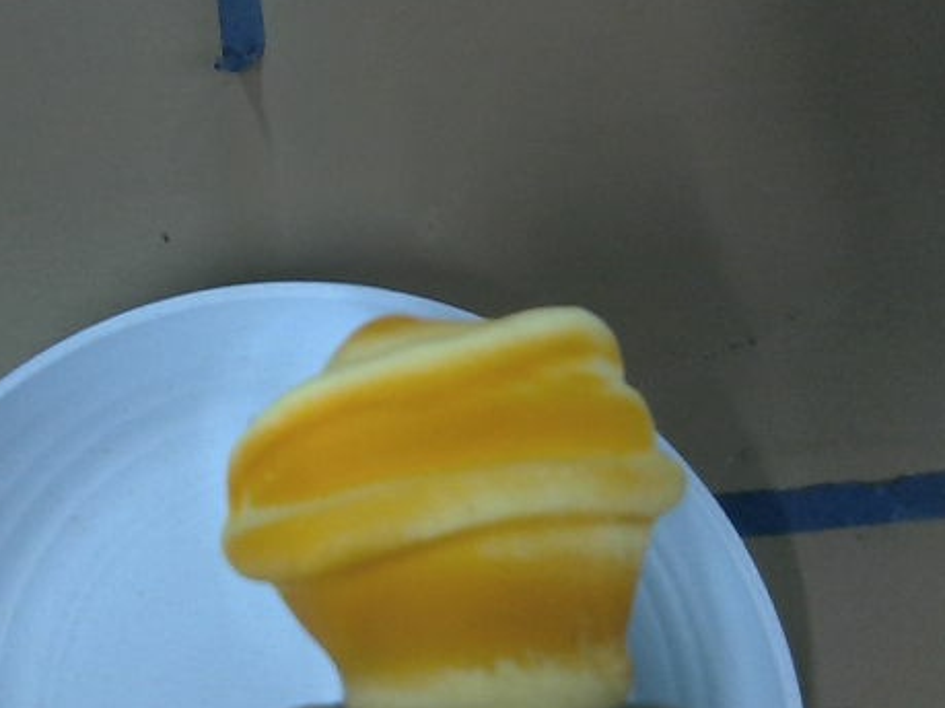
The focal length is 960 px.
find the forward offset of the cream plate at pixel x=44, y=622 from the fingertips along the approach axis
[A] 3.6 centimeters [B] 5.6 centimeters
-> B
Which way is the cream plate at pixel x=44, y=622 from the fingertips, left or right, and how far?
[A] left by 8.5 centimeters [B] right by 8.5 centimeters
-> A
